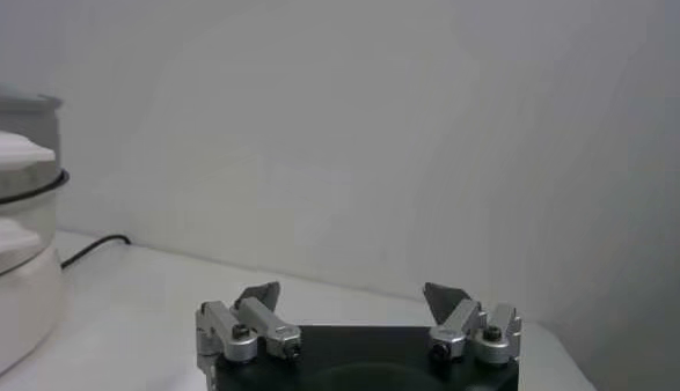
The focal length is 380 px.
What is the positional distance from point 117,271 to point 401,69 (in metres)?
0.460

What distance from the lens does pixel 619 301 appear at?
0.490m

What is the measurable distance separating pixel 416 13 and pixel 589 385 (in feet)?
1.503

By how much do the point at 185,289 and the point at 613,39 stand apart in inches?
23.17

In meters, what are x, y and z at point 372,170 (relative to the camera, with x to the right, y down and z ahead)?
(0.043, -0.033, 0.507)

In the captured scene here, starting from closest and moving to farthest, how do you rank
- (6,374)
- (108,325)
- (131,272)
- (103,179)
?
(6,374) → (108,325) → (131,272) → (103,179)

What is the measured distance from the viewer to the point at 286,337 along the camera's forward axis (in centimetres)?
14.1

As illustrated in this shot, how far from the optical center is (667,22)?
1.371 feet

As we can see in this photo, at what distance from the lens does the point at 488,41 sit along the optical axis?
17.78 inches

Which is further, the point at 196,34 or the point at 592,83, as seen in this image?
the point at 196,34

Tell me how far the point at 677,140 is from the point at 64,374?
0.670 metres

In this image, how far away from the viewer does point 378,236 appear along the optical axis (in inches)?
20.67

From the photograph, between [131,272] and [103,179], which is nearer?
[131,272]

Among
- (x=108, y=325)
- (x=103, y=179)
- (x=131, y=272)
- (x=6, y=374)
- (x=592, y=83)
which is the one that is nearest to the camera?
(x=6, y=374)

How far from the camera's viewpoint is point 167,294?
0.463m

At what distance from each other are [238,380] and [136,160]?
53.6cm

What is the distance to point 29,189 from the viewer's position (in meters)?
0.292

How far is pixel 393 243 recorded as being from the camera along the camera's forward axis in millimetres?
524

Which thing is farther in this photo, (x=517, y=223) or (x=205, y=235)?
(x=205, y=235)

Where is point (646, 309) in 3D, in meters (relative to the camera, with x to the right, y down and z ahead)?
(0.394, 0.146, 0.486)

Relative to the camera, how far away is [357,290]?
1.778 ft

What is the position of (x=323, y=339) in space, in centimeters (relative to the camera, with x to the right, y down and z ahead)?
(-0.7, 5.9, 15.5)

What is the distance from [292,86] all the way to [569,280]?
445mm
